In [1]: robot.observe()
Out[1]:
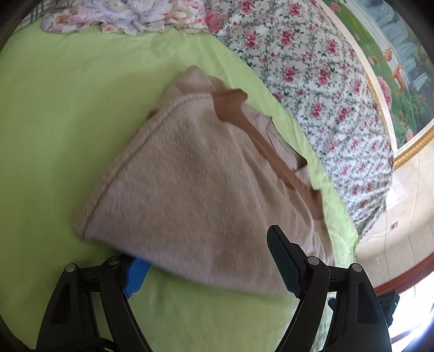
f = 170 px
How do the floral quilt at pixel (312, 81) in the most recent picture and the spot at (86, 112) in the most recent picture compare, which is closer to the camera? the spot at (86, 112) in the most recent picture
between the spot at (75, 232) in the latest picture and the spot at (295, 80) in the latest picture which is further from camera the spot at (295, 80) in the latest picture
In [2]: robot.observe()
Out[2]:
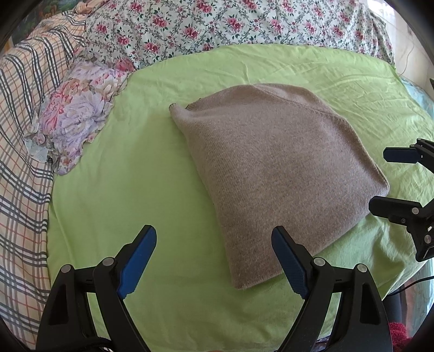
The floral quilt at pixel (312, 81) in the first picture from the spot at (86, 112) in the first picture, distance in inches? 20.2 inches
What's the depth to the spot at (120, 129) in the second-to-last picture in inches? 5.0 inches
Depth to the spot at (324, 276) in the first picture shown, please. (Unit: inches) 2.3 inches
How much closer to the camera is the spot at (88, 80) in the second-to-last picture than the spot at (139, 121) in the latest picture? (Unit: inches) 9.2 inches
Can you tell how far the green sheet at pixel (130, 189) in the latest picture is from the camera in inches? 9.7 inches
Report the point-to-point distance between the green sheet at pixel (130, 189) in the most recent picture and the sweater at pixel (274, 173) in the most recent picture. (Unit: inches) 8.4 inches
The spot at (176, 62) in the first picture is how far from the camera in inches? 9.0 inches
